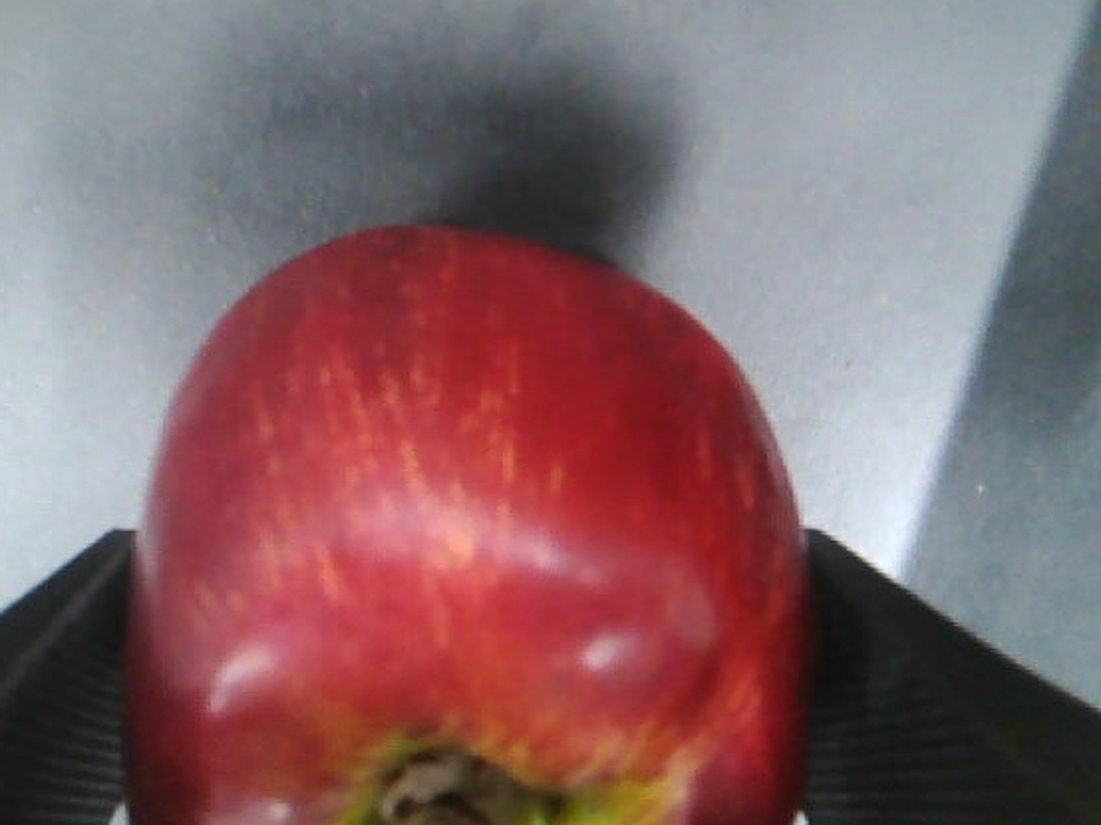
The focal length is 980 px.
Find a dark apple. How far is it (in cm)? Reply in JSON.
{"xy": [471, 587], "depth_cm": 8.0}
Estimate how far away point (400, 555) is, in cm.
8.1
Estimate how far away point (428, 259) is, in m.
0.101
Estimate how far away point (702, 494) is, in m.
0.087
